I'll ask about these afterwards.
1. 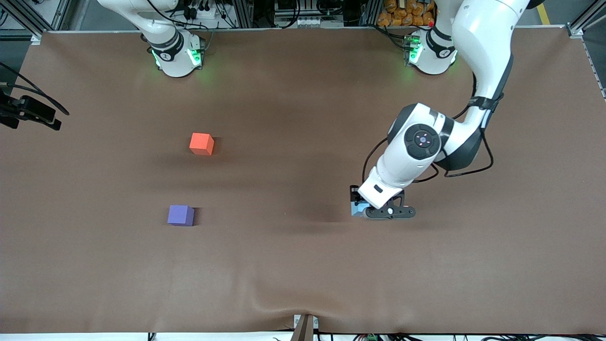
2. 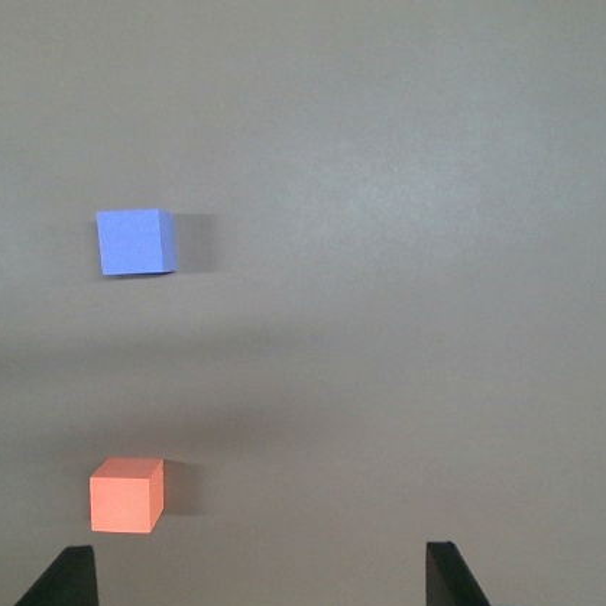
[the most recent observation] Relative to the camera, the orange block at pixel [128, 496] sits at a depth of 572 mm.
